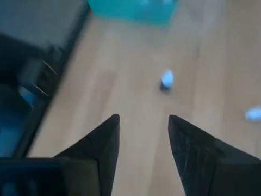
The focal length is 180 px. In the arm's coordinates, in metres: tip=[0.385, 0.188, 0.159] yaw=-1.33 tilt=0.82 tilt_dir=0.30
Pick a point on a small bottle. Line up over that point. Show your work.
Small bottle: at (166, 79)
Spot straight below the gripper: (141, 159)
Error right in the picture: about 0.042 m
Error up in the picture: about 0.114 m
Picture right, in the arm's axes = (cos(yaw), sin(yaw)) = (cos(-1.33), sin(-1.33)) = (0.238, -0.971)
Picture up, in the arm's axes = (-sin(yaw), cos(yaw)) = (0.971, 0.238)
Move = error right * picture right + error up * picture up = 0.042 * (0.238, -0.971) + 0.114 * (0.971, 0.238) = (0.121, -0.014) m
New position = tip + move = (0.385, 0.188) + (0.121, -0.014) = (0.506, 0.174) m
Length of the move = sqrt(0.121^2 + (-0.014)^2) = 0.122 m
Lined up before moving (within 0.02 m)? 0.122 >= 0.02, so no
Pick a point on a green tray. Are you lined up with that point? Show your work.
Green tray: at (134, 11)
Spot straight below the gripper: (141, 159)
Error right in the picture: about -0.007 m
Error up in the picture: about 0.264 m
Picture right, in the arm's axes = (cos(yaw), sin(yaw)) = (cos(-1.33), sin(-1.33)) = (0.238, -0.971)
Picture up, in the arm's axes = (-sin(yaw), cos(yaw)) = (0.971, 0.238)
Move = error right * picture right + error up * picture up = -0.007 * (0.238, -0.971) + 0.264 * (0.971, 0.238) = (0.255, 0.070) m
New position = tip + move = (0.385, 0.188) + (0.255, 0.070) = (0.640, 0.258) m
Length of the move = sqrt(0.255^2 + 0.070^2) = 0.264 m
Lined up (within 0.02 m)? 0.264 >= 0.02, so no
